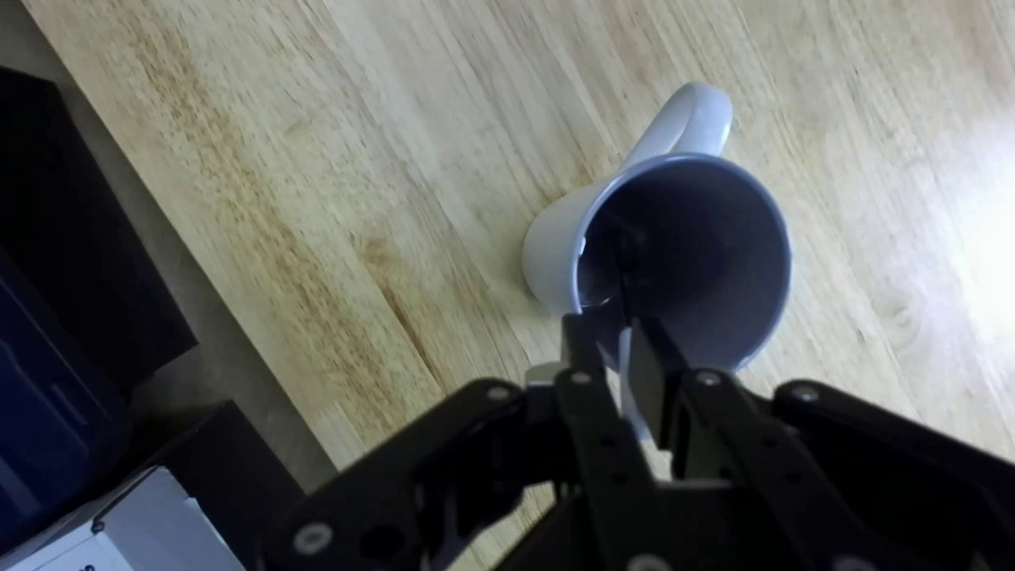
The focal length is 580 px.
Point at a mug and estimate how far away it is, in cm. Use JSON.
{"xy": [660, 243], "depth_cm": 29.7}
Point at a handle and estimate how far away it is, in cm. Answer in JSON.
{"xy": [688, 129], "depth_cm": 22.2}
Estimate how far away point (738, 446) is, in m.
0.096
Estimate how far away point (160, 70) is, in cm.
28.4
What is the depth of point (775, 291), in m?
0.213
